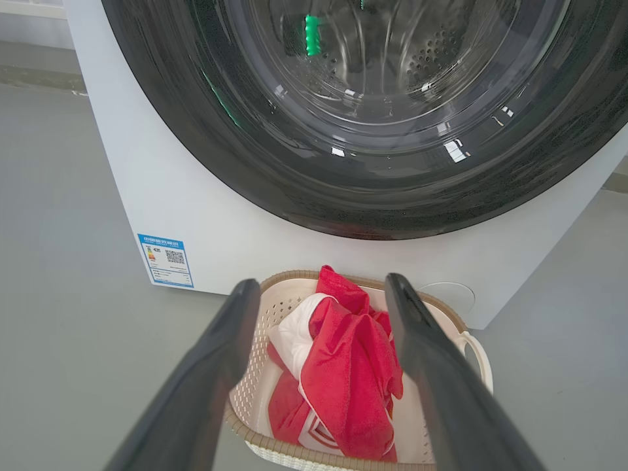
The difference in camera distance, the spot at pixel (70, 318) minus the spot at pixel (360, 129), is sixteen centimetres.
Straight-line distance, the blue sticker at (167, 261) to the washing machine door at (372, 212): thirty-two centimetres.
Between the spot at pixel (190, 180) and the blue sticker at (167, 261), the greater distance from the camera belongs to the blue sticker at (167, 261).
